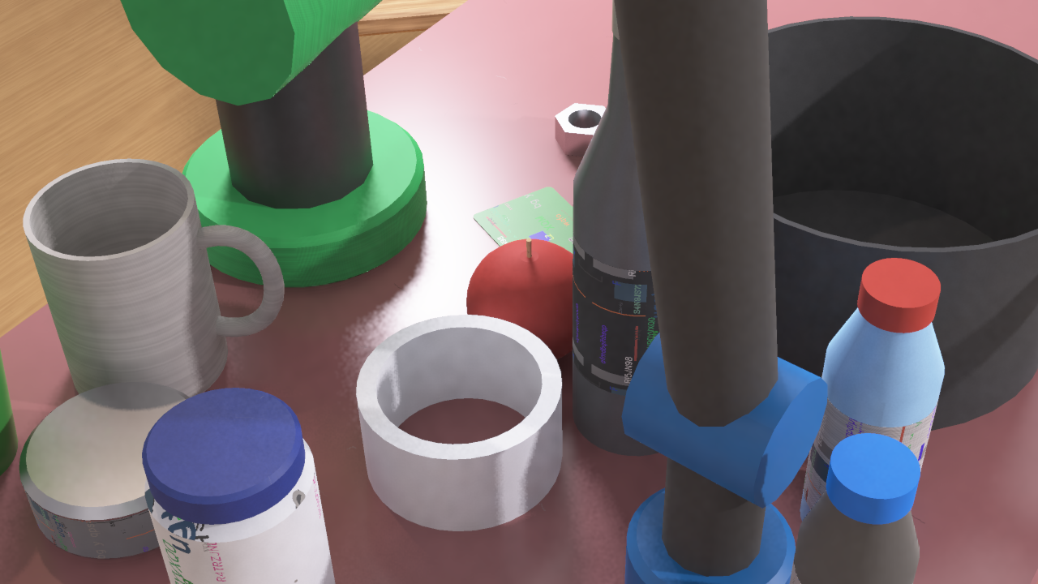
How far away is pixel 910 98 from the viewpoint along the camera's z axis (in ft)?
2.507

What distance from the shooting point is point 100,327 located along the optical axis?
0.652 metres

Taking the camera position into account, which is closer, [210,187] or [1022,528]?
[1022,528]

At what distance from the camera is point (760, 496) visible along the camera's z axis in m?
0.512

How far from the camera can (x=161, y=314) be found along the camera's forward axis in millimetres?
656

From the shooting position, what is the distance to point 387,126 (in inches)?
32.14

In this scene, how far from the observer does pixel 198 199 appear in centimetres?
76.6

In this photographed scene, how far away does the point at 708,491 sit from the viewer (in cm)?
53.2

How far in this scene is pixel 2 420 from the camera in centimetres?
64.9

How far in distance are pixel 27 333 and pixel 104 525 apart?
177mm

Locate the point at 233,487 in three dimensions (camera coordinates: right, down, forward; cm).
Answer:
(-10.2, 7.0, 49.5)

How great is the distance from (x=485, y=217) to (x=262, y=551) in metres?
0.333

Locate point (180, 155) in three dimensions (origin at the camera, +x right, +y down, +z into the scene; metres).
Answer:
(-0.545, -0.220, 2.236)

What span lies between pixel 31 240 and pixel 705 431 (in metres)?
0.328

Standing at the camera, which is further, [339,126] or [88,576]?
[339,126]

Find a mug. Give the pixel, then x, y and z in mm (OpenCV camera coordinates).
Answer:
[145, 287], at (-173, -2, 642)

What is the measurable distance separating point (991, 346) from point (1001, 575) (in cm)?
10.5
